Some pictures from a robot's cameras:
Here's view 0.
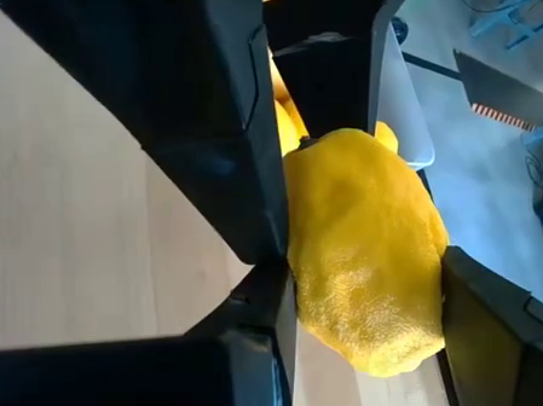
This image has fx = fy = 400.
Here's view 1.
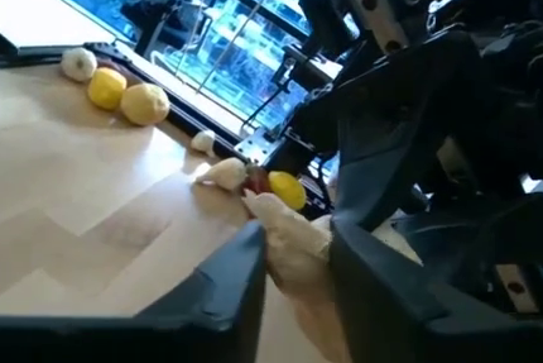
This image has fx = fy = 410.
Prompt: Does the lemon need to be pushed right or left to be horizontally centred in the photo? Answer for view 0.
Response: Left

